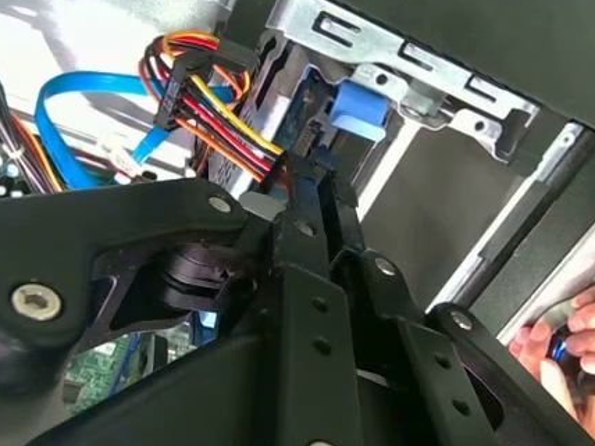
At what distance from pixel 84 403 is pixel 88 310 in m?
0.384

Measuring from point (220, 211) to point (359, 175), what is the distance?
0.083 meters

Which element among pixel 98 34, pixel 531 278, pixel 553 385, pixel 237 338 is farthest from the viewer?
pixel 553 385

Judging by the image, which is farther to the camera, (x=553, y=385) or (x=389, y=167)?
(x=553, y=385)

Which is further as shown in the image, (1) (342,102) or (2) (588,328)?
(2) (588,328)

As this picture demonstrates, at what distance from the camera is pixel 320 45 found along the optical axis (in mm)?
142

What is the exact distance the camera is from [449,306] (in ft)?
0.410

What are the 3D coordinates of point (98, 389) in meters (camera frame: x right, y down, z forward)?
(-0.149, 0.125, 0.405)

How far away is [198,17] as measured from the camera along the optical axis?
29.2 cm

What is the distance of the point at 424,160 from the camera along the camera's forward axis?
27.3 cm

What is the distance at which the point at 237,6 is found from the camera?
13.3 cm

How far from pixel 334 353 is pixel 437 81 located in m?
0.096

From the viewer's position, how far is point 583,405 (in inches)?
17.04

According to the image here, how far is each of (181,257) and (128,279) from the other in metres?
0.012

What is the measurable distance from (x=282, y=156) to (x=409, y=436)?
8.9 centimetres

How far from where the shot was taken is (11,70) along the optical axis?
0.959 feet

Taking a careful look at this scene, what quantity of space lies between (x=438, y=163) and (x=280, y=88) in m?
0.111

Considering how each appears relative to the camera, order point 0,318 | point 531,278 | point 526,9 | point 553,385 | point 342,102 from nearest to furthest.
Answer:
point 0,318
point 526,9
point 342,102
point 531,278
point 553,385

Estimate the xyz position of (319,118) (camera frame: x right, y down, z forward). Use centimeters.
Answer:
(0.6, -3.2, 16.9)

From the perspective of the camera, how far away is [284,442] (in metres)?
0.063

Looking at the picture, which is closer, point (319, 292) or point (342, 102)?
point (319, 292)

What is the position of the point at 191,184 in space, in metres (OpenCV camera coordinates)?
(-0.021, -0.008, 0.111)

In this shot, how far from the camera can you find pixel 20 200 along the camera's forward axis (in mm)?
81
